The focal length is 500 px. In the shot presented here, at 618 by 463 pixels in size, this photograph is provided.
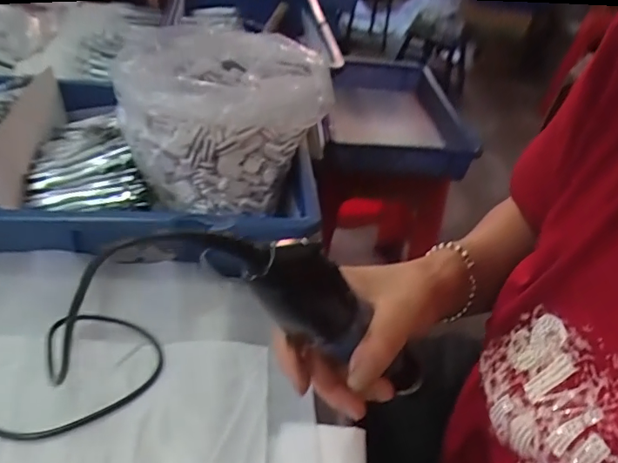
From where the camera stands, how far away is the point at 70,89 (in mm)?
672

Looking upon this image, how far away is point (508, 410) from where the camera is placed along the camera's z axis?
0.308 metres

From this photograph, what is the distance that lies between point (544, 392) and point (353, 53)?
249.4 centimetres

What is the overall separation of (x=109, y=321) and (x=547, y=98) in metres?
2.395

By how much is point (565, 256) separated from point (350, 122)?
0.844 m

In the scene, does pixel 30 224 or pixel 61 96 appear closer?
pixel 30 224

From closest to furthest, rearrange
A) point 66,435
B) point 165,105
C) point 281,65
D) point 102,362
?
1. point 66,435
2. point 102,362
3. point 165,105
4. point 281,65

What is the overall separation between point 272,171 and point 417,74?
3.000ft

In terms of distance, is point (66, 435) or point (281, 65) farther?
point (281, 65)

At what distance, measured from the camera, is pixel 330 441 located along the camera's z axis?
14.13 inches

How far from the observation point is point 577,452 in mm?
256

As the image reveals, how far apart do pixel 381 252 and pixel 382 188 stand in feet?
1.471

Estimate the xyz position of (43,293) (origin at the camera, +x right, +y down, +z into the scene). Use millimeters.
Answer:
(-237, 56, 452)

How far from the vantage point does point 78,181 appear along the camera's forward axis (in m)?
0.521

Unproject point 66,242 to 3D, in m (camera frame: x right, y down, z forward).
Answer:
(-0.213, 0.010, 0.443)

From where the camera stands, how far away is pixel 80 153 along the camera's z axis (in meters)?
0.543

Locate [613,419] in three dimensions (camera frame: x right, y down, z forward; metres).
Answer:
(0.147, 0.091, 0.243)

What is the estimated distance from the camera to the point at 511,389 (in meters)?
0.310

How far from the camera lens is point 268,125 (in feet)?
1.598

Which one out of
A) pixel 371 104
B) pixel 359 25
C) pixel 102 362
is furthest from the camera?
pixel 359 25

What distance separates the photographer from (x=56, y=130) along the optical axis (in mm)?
597

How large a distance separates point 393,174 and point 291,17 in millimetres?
377

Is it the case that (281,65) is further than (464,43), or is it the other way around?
(464,43)
